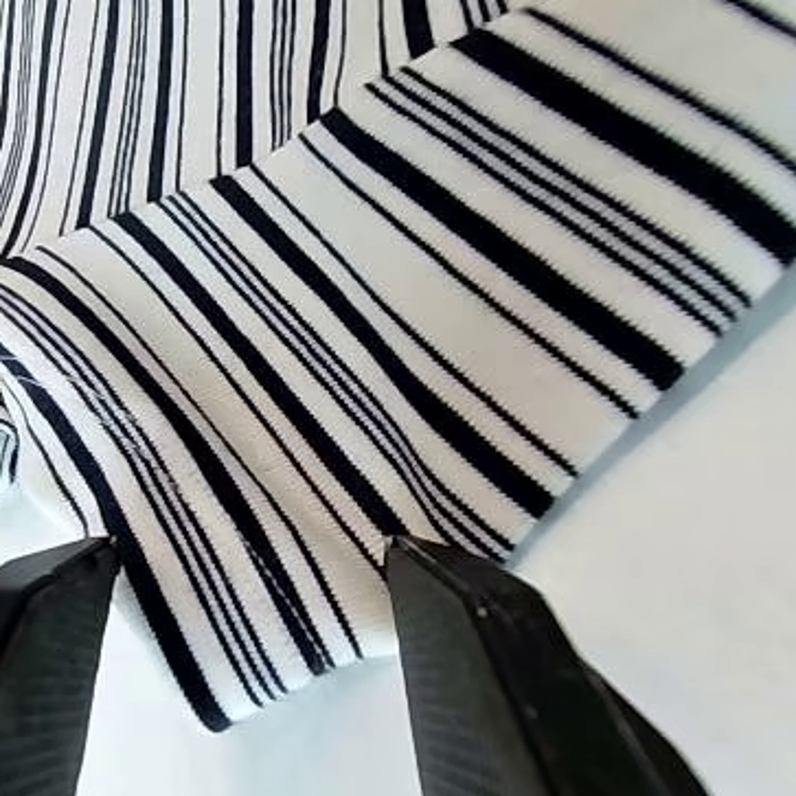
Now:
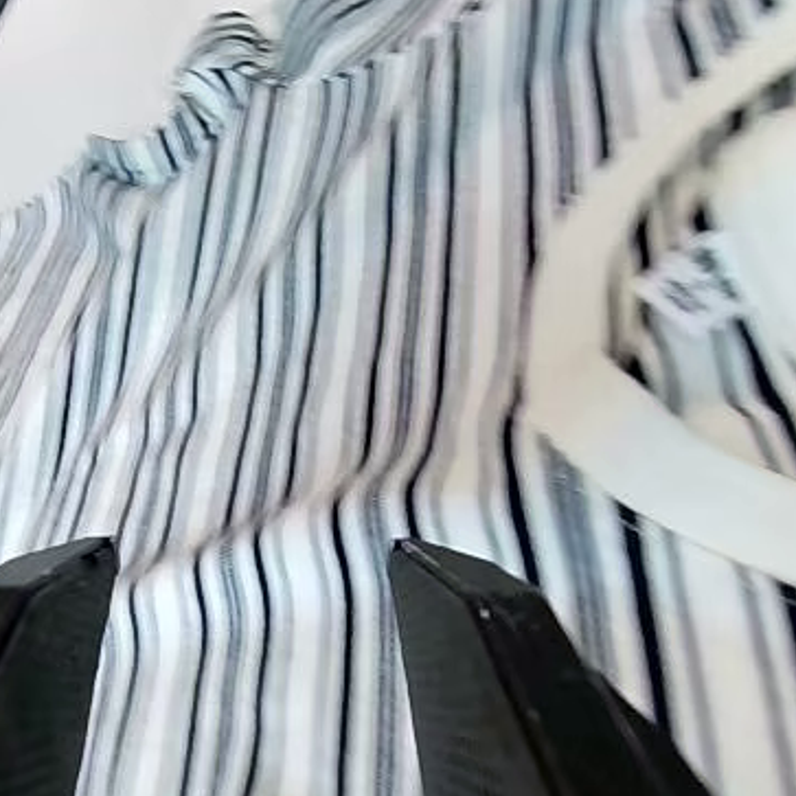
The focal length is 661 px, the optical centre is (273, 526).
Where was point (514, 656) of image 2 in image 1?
on the gripper
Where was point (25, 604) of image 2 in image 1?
on the gripper
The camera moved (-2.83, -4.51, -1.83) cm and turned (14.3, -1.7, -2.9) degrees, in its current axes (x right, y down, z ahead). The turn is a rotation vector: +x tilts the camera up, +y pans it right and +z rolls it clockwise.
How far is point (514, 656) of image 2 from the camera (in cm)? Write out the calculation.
Same point in image 1: it moves with the camera, so can't triangulate
Depth by eye ≈ 6.4 cm
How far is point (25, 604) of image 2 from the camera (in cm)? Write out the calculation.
Same point in image 1: it moves with the camera, so can't triangulate
Depth by eye ≈ 7.2 cm
